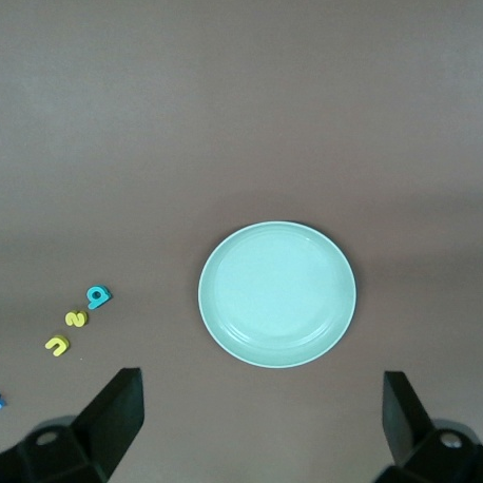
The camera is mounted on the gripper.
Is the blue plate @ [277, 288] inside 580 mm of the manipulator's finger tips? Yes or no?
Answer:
Yes.
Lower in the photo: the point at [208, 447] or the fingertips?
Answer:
The point at [208, 447].
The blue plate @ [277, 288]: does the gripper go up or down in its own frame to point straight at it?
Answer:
Down.
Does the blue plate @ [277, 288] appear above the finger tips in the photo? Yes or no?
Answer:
Yes.
